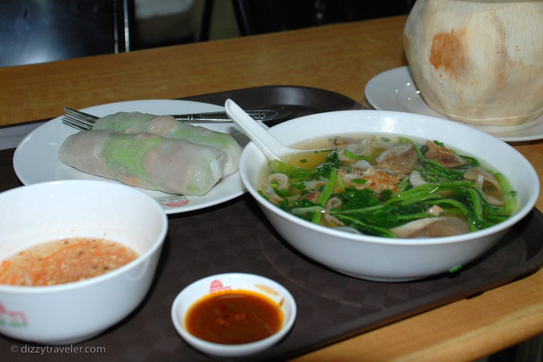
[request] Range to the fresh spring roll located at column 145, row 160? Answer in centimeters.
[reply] 62.7 centimeters.
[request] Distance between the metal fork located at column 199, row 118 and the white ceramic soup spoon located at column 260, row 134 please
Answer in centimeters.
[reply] 12.2 centimeters.
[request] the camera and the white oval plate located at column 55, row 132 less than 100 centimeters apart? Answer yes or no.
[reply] Yes.
